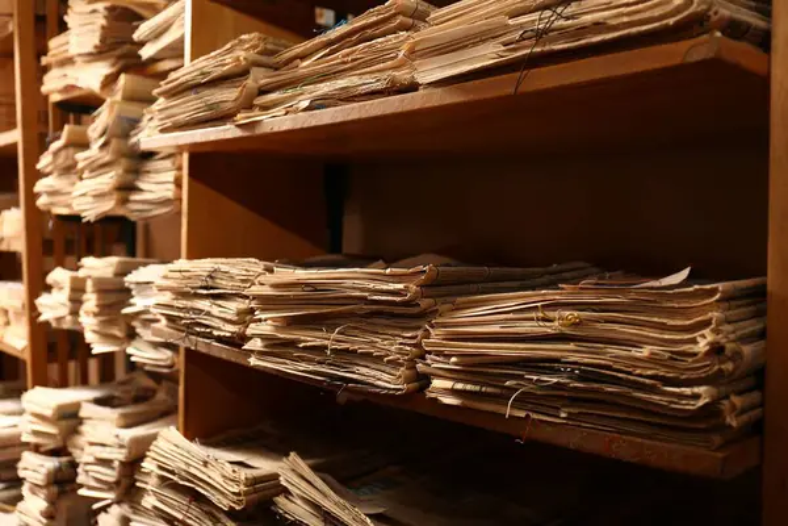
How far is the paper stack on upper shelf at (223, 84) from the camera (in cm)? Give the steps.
Endpoints: (140, 124), (287, 46)
Actual size: about 34.3 cm
Size in pixels = sqrt((287 - 140)^2 + (124 - 46)^2) = 166 px
Focal length: about 740 px
Distance = focal length * actual size / size in pixels = 740 * 34.3 / 166 = 152.9 cm
